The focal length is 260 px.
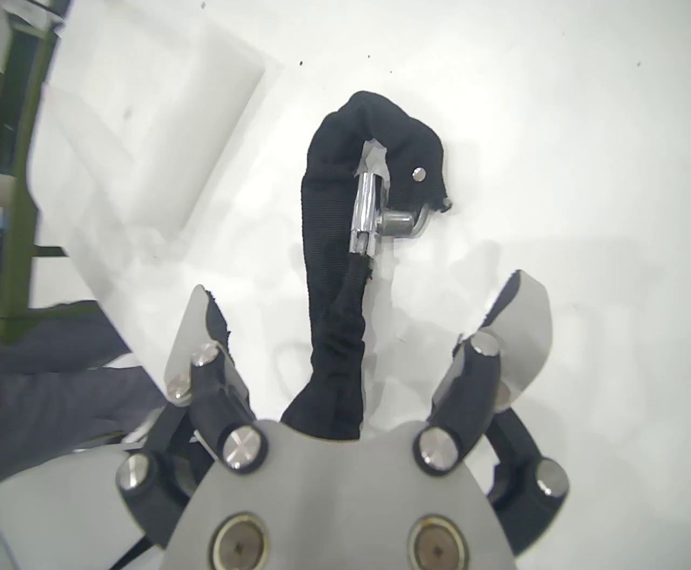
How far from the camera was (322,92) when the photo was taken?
0.575 ft

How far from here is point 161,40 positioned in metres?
0.220

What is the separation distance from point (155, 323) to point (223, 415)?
268 mm

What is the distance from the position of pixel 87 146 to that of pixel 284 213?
205mm

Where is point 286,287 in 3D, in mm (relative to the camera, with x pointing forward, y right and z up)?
(199, -44, -11)

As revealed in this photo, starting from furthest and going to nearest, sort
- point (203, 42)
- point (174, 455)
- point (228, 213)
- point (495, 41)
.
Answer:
1. point (228, 213)
2. point (203, 42)
3. point (495, 41)
4. point (174, 455)

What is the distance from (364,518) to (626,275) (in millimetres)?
159

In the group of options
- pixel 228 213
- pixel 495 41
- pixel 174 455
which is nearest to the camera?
pixel 174 455

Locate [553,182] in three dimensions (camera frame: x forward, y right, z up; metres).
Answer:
(0.128, 0.107, 0.047)

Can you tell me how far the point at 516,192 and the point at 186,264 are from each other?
269 millimetres

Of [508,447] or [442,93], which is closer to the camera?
[508,447]

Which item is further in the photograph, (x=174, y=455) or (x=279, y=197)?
(x=279, y=197)

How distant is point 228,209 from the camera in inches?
8.55

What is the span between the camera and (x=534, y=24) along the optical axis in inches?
4.87

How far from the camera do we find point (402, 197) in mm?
146

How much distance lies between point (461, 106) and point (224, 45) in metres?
0.157

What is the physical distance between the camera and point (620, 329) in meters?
0.120

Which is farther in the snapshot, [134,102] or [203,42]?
[134,102]

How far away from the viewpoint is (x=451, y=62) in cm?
14.2

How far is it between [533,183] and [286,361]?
0.200 meters

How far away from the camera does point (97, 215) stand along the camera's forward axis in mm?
304

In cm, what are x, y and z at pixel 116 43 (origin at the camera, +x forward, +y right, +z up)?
(24.7, -24.6, 24.8)

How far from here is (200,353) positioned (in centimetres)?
8.3
